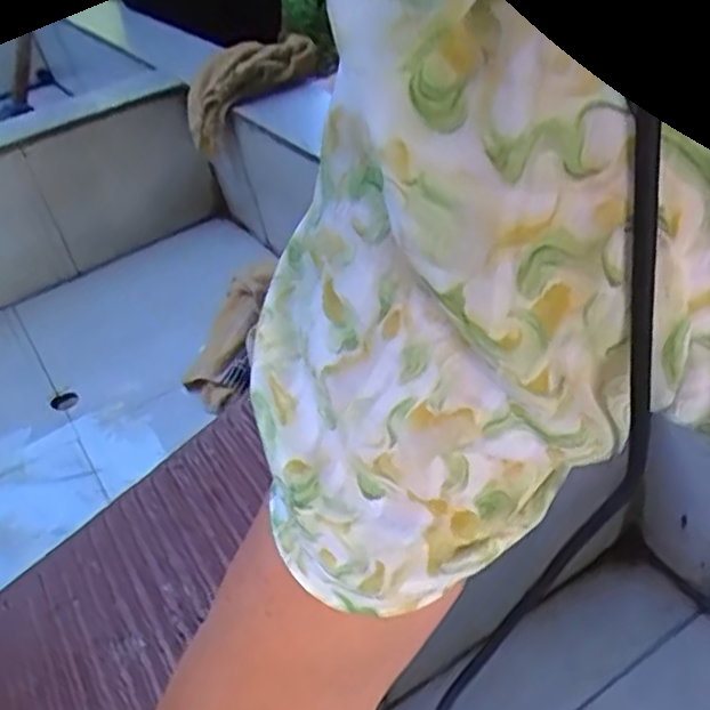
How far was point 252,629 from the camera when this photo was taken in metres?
0.268

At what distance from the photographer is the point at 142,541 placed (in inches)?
19.16

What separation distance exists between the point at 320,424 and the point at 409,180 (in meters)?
0.108

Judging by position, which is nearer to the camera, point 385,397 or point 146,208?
point 385,397

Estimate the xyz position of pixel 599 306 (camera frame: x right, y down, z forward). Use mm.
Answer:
(59, -12, 183)

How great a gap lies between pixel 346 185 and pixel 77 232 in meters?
0.767

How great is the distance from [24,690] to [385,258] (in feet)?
1.301

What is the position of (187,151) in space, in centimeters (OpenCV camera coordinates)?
(-21.6, -26.4, 98.5)

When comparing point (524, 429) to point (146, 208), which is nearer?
point (524, 429)

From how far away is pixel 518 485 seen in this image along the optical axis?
23.1 centimetres

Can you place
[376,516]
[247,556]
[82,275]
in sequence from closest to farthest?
[376,516], [247,556], [82,275]

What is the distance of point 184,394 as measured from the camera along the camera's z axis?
76.8 cm

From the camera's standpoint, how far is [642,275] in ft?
0.572

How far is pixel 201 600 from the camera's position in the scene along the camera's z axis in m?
0.447

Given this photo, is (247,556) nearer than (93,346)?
Yes

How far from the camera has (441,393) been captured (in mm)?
209

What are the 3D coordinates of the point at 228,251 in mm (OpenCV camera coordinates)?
(-180, -148, 1087)

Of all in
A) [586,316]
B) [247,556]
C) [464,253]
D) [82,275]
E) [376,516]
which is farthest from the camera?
[82,275]

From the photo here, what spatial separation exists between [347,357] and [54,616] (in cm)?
36.2

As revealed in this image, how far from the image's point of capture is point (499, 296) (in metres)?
0.168

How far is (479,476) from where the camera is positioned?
226 millimetres

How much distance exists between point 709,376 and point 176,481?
1.257 feet

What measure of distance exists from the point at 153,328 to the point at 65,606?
58.0cm
